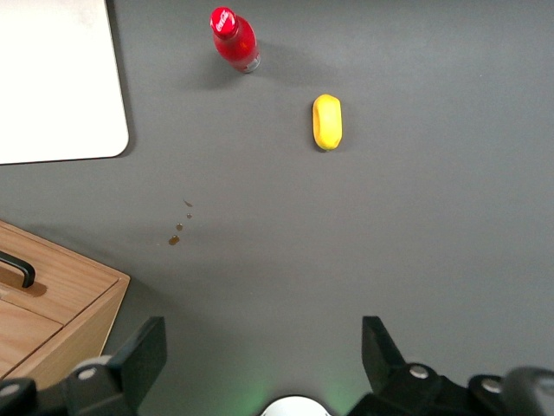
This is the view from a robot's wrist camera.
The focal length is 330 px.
3D distance between pixel 537,289 and pixel 23,113: 0.945 m.
Distance (pixel 52,208, pixel 356,269): 0.547 m.
pixel 356,269 distance to camera: 0.601 m.
